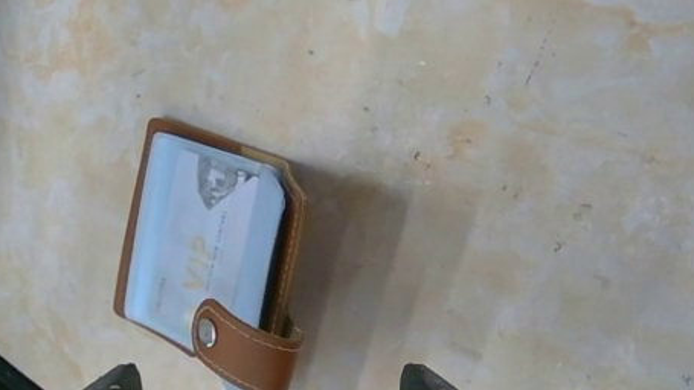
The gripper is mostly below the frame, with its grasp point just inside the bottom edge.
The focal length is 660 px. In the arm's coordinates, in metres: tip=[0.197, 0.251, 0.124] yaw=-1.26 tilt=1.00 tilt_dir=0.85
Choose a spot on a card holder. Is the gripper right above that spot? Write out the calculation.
Card holder: pixel (246, 352)
Spot straight below the gripper: (470, 328)
Gap right in the image ≈ -0.043 m
Gap up in the image ≈ -0.004 m
Image right, in the arm's axes = (cos(yaw), sin(yaw)) = (cos(-1.26), sin(-1.26)) = (0.306, -0.952)
Image up, in the arm's axes = (-sin(yaw), cos(yaw)) = (0.952, 0.306)
Move = gap right × image right + gap up × image up = -0.043 × (0.306, -0.952) + (-0.004) × (0.952, 0.306) = (-0.017, 0.040) m
Target = tip + move = (0.197, 0.251) + (-0.017, 0.040) = (0.180, 0.291) m
Distance to move = √((-0.017)² + 0.040²) = 0.043 m
Lined up (within 0.02 m)? 0.043 ≥ 0.02, so no
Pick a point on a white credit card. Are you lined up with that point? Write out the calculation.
White credit card: pixel (209, 218)
Spot straight below the gripper: (470, 328)
Gap right in the image ≈ -0.118 m
Gap up in the image ≈ 0.042 m
Image right, in the arm's axes = (cos(yaw), sin(yaw)) = (cos(-1.26), sin(-1.26)) = (0.306, -0.952)
Image up, in the arm's axes = (-sin(yaw), cos(yaw)) = (0.952, 0.306)
Move = gap right × image right + gap up × image up = -0.118 × (0.306, -0.952) + 0.042 × (0.952, 0.306) = (0.004, 0.125) m
Target = tip + move = (0.197, 0.251) + (0.004, 0.125) = (0.201, 0.376) m
Distance to move = √(0.004² + 0.125²) = 0.125 m
Lined up (within 0.02 m)? 0.125 ≥ 0.02, so no
